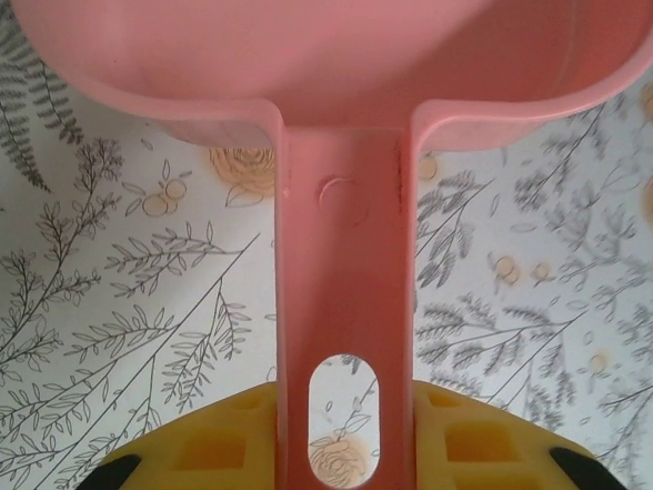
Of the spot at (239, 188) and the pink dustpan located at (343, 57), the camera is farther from the spot at (239, 188).
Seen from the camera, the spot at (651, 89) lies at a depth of 0.228 meters.
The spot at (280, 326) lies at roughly 0.075 meters from the camera.
